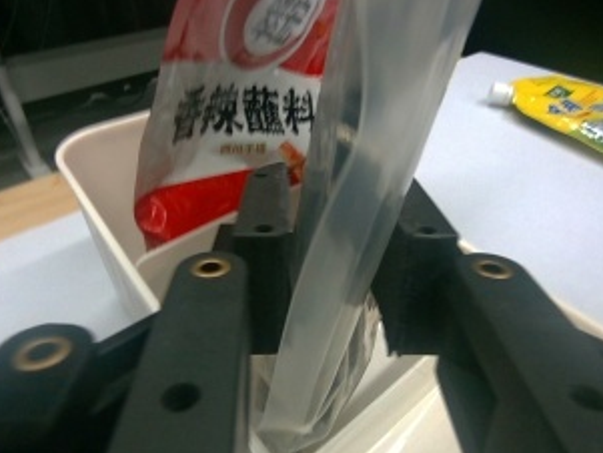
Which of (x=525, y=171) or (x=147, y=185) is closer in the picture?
(x=147, y=185)

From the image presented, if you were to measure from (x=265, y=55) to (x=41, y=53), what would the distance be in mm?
1492

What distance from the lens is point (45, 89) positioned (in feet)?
4.720

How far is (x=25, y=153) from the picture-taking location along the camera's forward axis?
4.834 ft

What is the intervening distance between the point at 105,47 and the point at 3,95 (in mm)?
368

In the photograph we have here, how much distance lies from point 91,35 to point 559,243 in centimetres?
177.9

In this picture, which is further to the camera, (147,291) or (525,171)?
(525,171)

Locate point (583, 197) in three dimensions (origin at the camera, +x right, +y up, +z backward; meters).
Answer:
(0.228, 0.023, -0.349)

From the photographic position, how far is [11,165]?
1544 millimetres

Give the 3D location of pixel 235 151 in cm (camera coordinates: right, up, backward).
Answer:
(-3.4, 3.9, -22.6)

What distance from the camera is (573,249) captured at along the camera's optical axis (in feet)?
0.978

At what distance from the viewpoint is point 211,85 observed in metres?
0.197

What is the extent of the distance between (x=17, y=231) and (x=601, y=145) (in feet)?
1.611

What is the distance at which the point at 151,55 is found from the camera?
1669 millimetres

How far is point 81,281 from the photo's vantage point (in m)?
0.258

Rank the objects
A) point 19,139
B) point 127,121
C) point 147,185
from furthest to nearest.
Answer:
point 19,139
point 127,121
point 147,185

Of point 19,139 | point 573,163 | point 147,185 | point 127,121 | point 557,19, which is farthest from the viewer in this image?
point 19,139

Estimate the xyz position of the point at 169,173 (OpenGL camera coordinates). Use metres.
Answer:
(-0.060, 0.024, -0.197)

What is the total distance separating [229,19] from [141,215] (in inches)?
3.56

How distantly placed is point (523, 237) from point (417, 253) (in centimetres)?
26.4

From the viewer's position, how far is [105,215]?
0.715 feet

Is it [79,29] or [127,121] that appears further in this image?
[79,29]

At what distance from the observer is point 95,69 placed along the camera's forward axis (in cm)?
153.1
